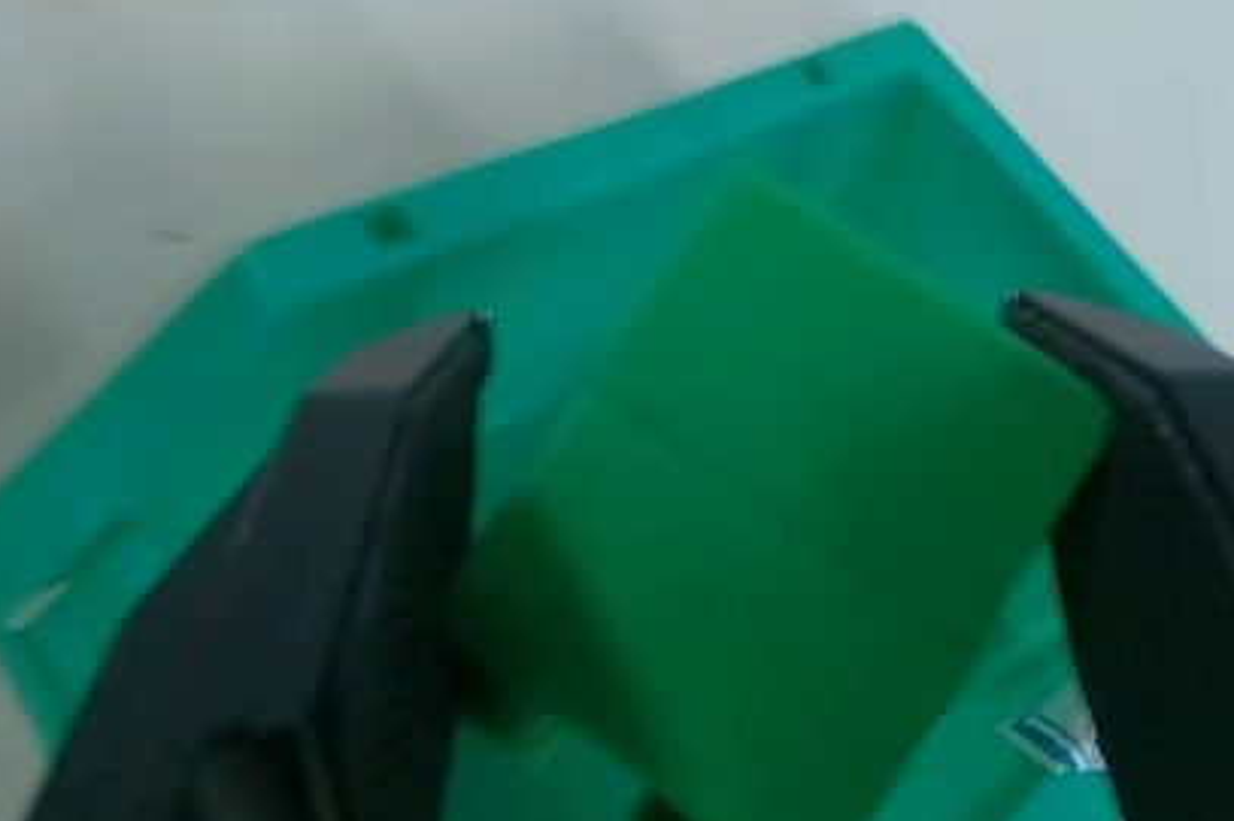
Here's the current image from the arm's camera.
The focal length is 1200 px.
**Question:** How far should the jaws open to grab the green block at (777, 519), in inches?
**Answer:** Probably around 1.3 inches.

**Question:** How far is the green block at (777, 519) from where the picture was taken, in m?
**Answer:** Approximately 0.083 meters.

